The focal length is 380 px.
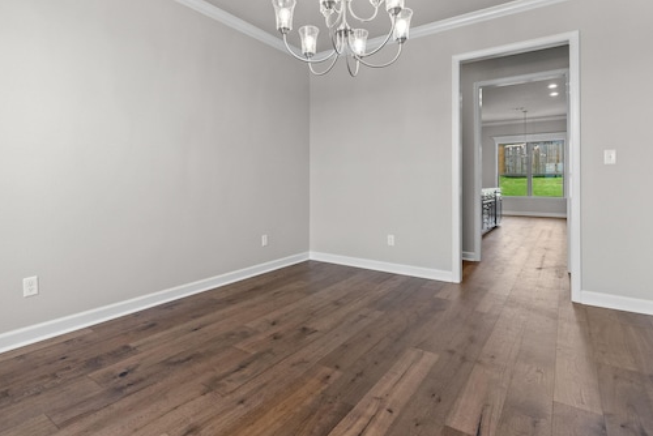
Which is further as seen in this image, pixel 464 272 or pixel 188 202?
pixel 464 272

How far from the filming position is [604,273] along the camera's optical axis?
126 inches

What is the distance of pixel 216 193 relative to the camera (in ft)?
11.6

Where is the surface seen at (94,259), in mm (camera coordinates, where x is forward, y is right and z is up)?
(2600, -1666, -294)

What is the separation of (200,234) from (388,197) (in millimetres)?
2083

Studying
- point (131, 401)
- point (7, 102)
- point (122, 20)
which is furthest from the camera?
point (122, 20)

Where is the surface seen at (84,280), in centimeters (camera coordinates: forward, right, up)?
(255, -171, -44)

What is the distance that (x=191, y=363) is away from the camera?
2.10m

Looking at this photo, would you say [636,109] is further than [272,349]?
Yes

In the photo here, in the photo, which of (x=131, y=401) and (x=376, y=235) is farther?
(x=376, y=235)

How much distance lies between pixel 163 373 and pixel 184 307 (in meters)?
1.07

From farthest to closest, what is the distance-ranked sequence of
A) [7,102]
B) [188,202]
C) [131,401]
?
1. [188,202]
2. [7,102]
3. [131,401]

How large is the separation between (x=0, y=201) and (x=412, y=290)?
318 cm

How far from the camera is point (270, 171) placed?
4.17 meters

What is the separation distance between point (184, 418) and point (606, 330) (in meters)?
2.74

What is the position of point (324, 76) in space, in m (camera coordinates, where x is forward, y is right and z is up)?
(4.67, -0.04, 1.77)

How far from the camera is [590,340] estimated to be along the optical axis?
99.3 inches

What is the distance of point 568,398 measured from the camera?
1.83 m

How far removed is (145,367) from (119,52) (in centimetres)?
222

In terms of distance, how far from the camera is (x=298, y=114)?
4561mm

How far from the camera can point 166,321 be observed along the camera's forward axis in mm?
2699

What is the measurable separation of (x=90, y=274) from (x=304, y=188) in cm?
267

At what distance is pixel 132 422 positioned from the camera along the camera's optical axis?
157 centimetres
